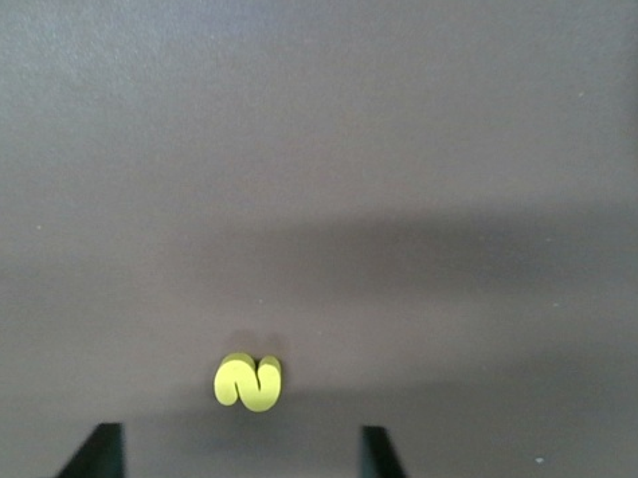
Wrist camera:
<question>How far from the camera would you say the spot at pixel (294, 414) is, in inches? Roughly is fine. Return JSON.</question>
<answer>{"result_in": 8}</answer>
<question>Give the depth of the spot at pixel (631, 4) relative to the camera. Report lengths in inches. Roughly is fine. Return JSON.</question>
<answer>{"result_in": 7}</answer>
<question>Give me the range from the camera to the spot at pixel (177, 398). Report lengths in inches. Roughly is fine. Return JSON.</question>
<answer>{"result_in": 8}</answer>
